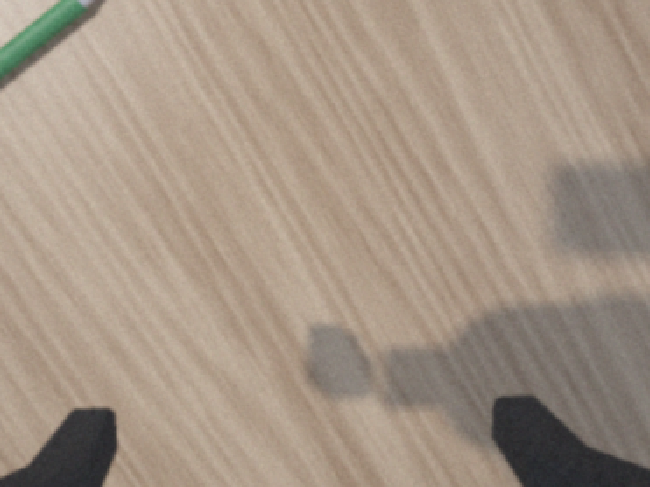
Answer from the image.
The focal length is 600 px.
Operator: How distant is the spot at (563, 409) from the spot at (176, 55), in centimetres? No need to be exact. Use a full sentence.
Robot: The estimated distance from the spot at (563, 409) to the spot at (176, 55) is 18 centimetres.
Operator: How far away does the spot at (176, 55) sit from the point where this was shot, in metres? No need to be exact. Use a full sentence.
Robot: Relative to the camera, the spot at (176, 55) sits at a depth of 0.18 metres.
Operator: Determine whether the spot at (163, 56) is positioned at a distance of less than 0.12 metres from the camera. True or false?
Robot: False
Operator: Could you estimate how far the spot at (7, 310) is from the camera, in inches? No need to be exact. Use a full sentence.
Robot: The depth of the spot at (7, 310) is 8 inches.
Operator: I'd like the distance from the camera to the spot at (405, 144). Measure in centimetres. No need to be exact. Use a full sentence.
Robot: Seen from the camera, the spot at (405, 144) lies at a depth of 19 centimetres.
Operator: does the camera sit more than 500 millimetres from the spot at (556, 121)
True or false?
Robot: False
